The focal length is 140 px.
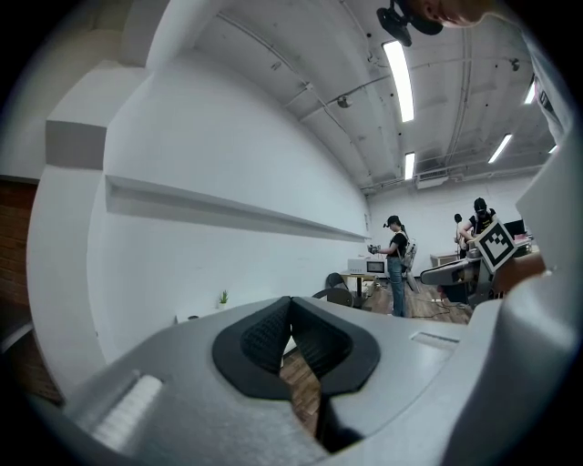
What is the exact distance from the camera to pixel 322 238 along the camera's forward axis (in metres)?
2.023

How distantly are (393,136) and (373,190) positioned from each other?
2309 millimetres

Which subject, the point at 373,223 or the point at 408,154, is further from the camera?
the point at 373,223

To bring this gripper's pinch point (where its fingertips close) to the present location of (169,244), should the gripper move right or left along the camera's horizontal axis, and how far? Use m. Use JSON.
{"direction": "left", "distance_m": 0.737}

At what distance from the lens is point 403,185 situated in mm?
3959

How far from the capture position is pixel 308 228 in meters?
1.782

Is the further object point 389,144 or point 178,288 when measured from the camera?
point 389,144

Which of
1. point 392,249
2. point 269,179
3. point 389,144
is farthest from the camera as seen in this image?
point 389,144

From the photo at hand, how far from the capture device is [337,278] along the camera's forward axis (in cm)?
205.8

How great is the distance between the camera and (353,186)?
11.639ft

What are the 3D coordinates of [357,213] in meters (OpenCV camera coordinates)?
(1.711, -0.455, 3.335)

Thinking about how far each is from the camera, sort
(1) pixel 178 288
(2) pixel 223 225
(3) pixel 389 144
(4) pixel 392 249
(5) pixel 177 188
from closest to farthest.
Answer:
(5) pixel 177 188 → (1) pixel 178 288 → (2) pixel 223 225 → (4) pixel 392 249 → (3) pixel 389 144

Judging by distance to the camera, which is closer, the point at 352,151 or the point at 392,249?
the point at 392,249

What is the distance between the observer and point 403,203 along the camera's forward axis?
4.016 m

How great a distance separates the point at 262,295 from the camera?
1.120 meters

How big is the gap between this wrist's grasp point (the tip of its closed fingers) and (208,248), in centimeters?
93.8

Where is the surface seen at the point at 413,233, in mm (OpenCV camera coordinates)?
(4110, 82, 3757)

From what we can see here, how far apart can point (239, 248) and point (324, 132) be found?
2.386 m

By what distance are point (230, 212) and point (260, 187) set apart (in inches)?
11.87

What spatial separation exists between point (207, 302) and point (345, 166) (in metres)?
3.652

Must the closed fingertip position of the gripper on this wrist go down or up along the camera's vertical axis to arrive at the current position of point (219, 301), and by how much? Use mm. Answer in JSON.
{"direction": "down", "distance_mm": 444}

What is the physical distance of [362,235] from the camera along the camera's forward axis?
3381 millimetres

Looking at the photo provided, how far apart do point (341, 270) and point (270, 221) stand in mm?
1809

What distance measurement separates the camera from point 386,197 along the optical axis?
14.302 ft

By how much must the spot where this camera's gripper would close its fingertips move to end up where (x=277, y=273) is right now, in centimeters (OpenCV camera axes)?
(-13.9, 35.4, 117.1)

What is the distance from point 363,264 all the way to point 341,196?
1.328m

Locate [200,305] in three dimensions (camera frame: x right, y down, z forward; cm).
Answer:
(-58.9, 48.7, 74.3)
